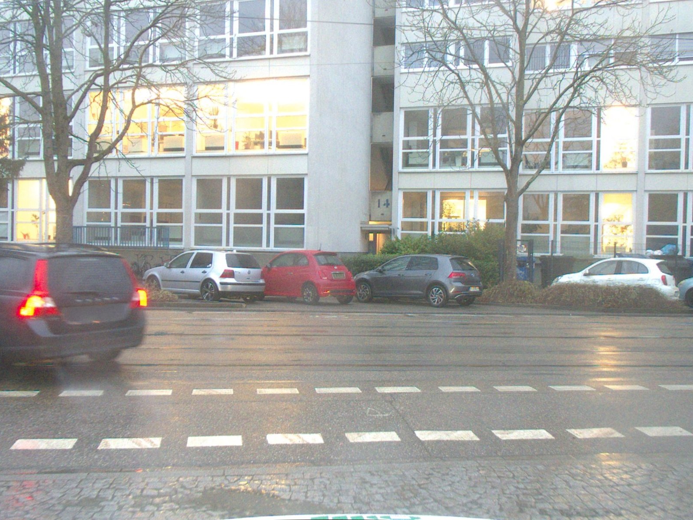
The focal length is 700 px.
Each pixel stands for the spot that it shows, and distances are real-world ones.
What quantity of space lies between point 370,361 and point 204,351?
8.32 ft

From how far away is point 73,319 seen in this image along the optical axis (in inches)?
303

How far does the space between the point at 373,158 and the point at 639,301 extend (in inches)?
773

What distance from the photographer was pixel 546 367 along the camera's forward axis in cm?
988

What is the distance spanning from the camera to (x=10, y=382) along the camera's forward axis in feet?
25.3

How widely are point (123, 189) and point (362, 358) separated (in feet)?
75.2

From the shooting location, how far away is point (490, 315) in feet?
59.7

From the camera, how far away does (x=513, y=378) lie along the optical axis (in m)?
8.99

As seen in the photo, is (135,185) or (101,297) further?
(135,185)

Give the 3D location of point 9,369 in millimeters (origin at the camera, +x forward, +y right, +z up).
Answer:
(7303, -3556, -1105)

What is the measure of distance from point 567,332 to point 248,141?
713 inches

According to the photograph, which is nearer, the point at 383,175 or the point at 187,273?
the point at 187,273

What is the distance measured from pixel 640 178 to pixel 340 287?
18.7 meters

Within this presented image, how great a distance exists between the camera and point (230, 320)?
14923mm

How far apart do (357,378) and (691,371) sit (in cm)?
462

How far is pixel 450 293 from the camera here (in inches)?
768

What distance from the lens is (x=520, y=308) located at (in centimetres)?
1991

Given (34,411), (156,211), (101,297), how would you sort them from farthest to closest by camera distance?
1. (156,211)
2. (101,297)
3. (34,411)

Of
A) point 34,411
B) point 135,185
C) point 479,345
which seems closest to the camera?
point 34,411

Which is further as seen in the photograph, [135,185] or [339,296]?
[135,185]

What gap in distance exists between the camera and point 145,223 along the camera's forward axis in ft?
104

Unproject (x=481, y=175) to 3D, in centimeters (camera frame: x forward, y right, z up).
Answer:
(3246, 625, 372)

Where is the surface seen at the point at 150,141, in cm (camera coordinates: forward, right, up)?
(2987, -845, 485)
